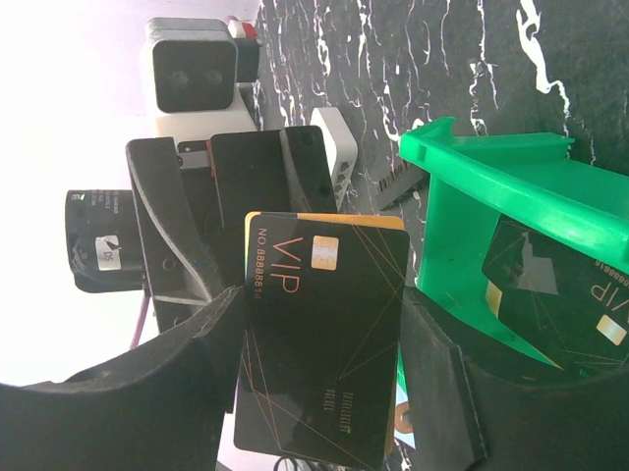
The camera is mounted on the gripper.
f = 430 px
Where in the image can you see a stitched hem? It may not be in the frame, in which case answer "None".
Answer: None
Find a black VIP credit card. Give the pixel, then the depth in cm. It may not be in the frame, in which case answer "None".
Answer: x=324, y=335, 14.4 centimetres
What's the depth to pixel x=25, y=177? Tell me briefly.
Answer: About 89.0 centimetres.
